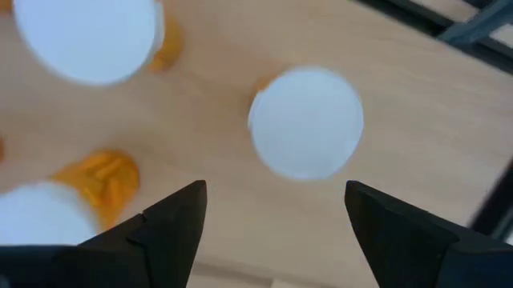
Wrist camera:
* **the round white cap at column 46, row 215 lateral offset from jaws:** 4.0 inches left
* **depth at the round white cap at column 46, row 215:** 4.4 inches
